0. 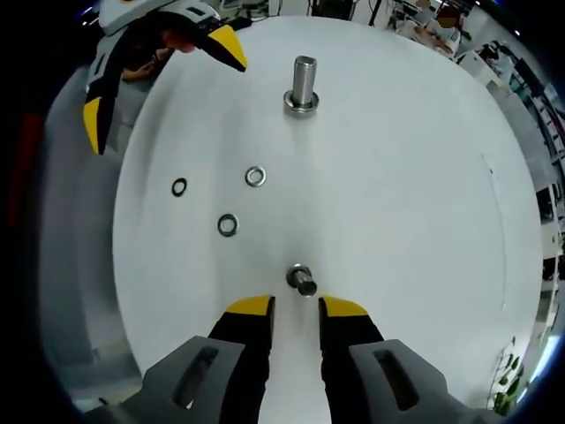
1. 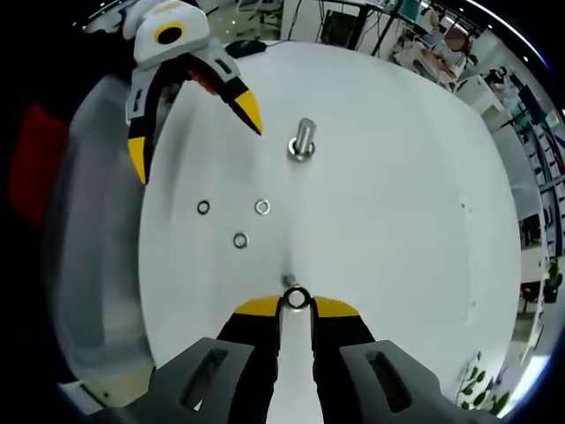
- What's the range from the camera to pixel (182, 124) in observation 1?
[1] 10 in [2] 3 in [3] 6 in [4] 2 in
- 1
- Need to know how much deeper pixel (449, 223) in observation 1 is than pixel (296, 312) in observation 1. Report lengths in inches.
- 2 in
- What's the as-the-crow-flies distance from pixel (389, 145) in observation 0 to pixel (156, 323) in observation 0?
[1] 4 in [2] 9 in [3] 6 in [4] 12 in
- 4
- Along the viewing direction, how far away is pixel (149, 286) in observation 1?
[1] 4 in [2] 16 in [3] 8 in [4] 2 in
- 3
